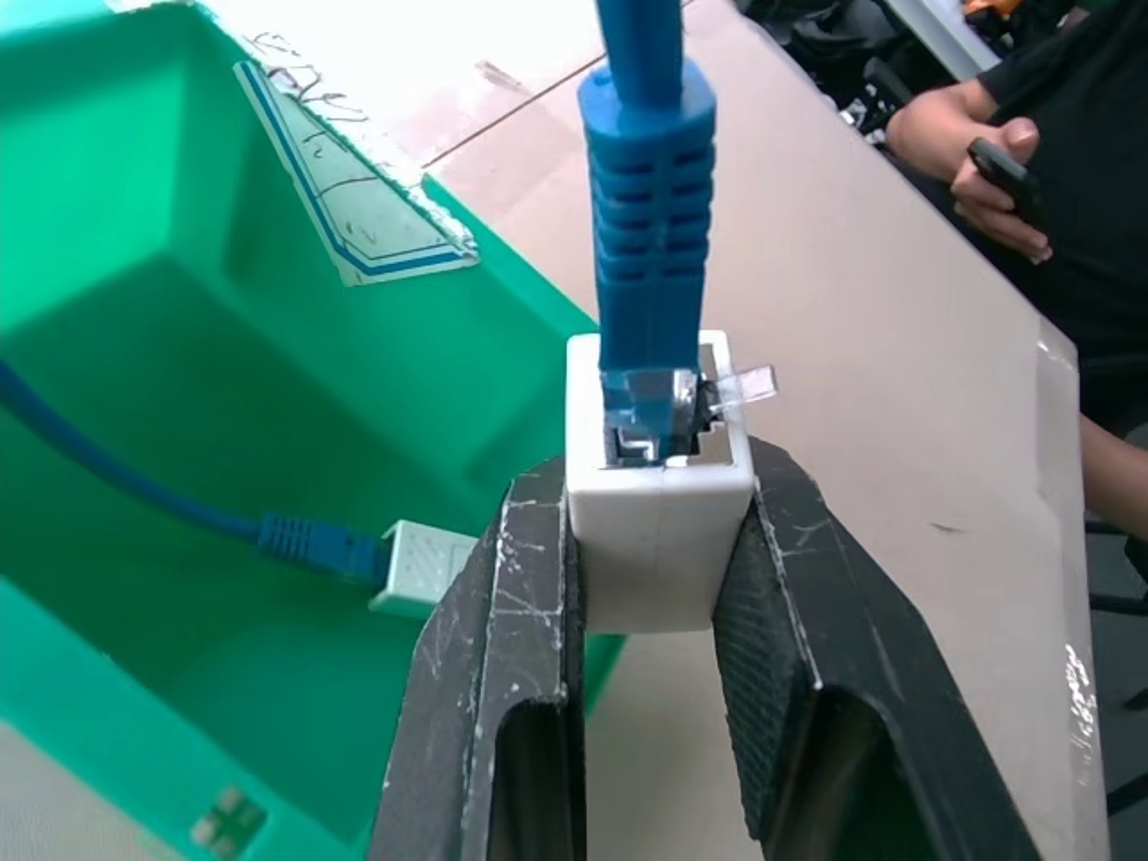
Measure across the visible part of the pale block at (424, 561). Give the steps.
Actual span ≈ 2.3 cm
Edges: (412, 615), (433, 528)
Span in pixels = √((433 - 412)² + (615 - 528)²) = 89 px
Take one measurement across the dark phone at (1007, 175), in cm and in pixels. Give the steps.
Actual span ≈ 9.0 cm
Edges: (975, 140), (1039, 210)
Span in pixels = √((1039 - 975)² + (210 - 140)²) = 95 px
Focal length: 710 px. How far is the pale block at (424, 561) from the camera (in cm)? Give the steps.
Distance from the camera = focal length · actual span / span in pixels = 710 · 2.3 / 89 = 18.3 cm
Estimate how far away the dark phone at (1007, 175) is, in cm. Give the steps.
Distance from the camera = focal length · actual span / span in pixels = 710 · 9.0 / 95 = 67.3 cm
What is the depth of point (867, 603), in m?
0.063
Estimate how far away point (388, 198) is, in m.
0.180
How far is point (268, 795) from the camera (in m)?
0.106
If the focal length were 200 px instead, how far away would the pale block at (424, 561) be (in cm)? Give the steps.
Distance from the camera = focal length · actual span / span in pixels = 200 · 2.3 / 89 = 5.2 cm
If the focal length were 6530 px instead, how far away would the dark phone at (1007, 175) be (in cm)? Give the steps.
Distance from the camera = focal length · actual span / span in pixels = 6530 · 9.0 / 95 = 618.6 cm
